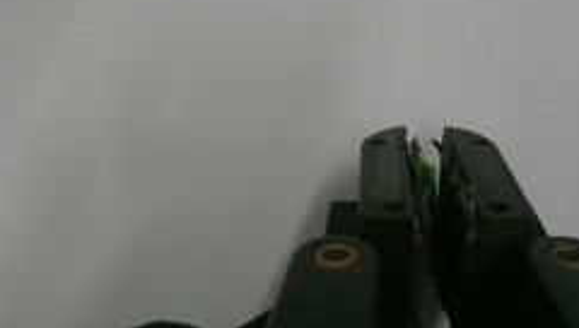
- foreground pick, pixel [490, 184] vs pixel [295, 104]: Pixel [490, 184]
- farther from lens, pixel [363, 268] or pixel [102, 317]: Pixel [102, 317]
- estimated depth of pixel [261, 242]: 110 mm
- Distance (pixel [363, 268], pixel [261, 242]): 45 mm
- pixel [295, 104] to pixel [490, 184] straight line: 54 mm
- pixel [372, 44] range from camera: 124 mm
- pixel [235, 264] depth estimate: 109 mm
